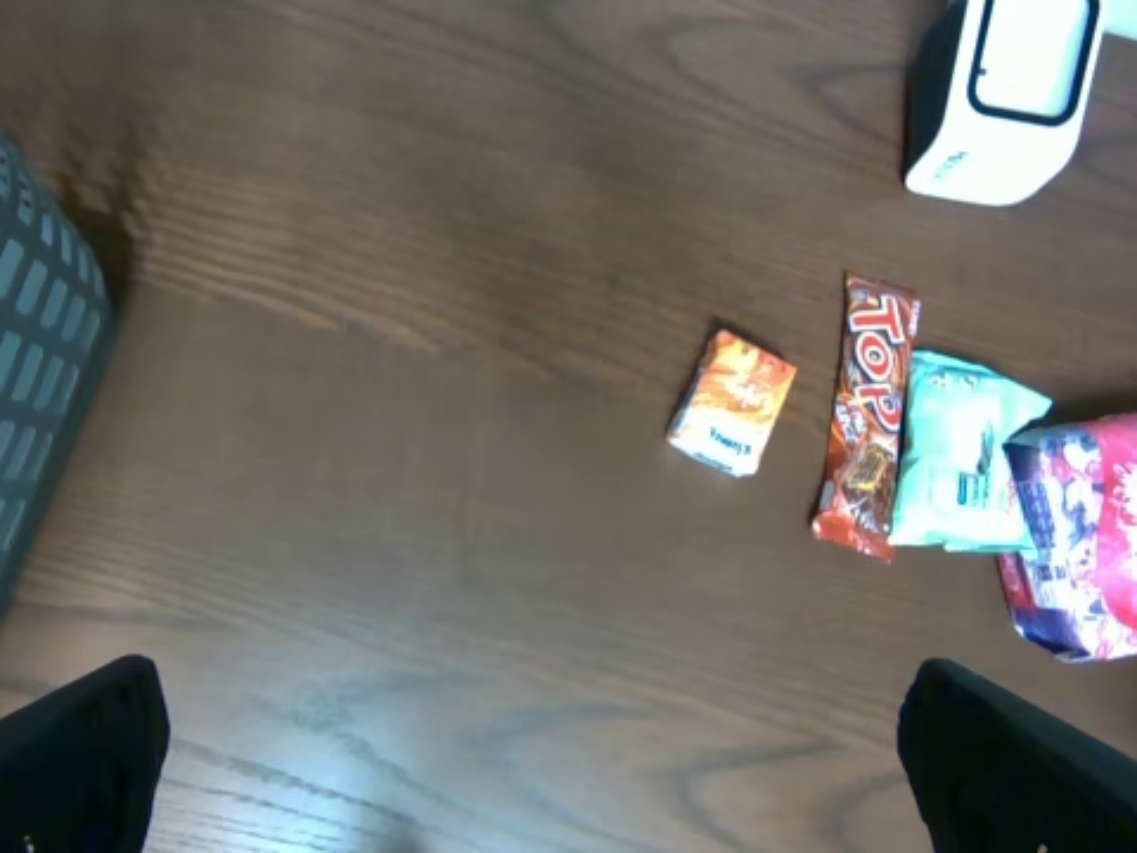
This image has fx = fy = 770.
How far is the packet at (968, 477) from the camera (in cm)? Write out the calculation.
True span ≈ 11.1 cm
Opposite edges: (959, 550), (983, 369)
Span in the image = √((983 - 959)² + (550 - 369)²) = 183 px
Distance from the camera = focal length × true span / span in the image = 770 × 11.1 / 183 = 46.7 cm
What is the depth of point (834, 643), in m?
0.47
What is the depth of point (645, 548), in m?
0.47
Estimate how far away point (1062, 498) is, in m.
0.43
